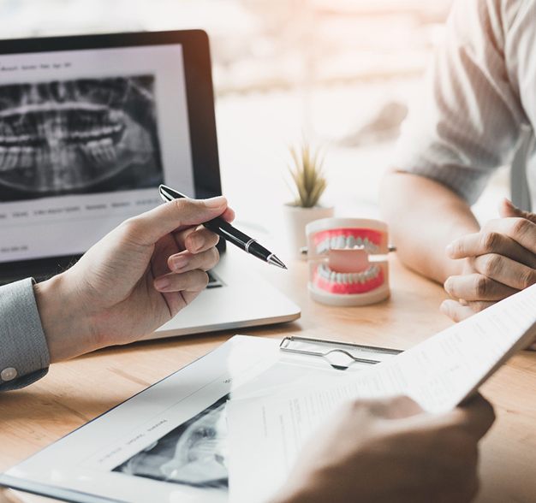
How far from the camera would you say the white ceramic pot is?
Answer:
1.25 m.
How far back from the lens is the metal clipboard clip?
Answer:
0.93 m.
how much deeper in the frame is the point at (x=478, y=66) than the black pen @ (x=229, y=231)
Answer:
0.37 m.
Let me check the distance from the black pen @ (x=229, y=231) to the metal clipboard clip @ (x=337, y=352).
Answer:
0.15 m.
The dental teeth model @ (x=348, y=261) is how far from the white ceramic pot @ (x=300, y=224)?
Answer:
0.17 m.
Which of these is closer to the viewer: the potted plant @ (x=305, y=195) or the dental teeth model?
Answer:
The dental teeth model.
The point at (x=479, y=52) is how far from the camera?
Answer:
1.32 m.
Tell me the distance from the viewpoint to the point at (x=187, y=71).
Answer:
1.18 m.
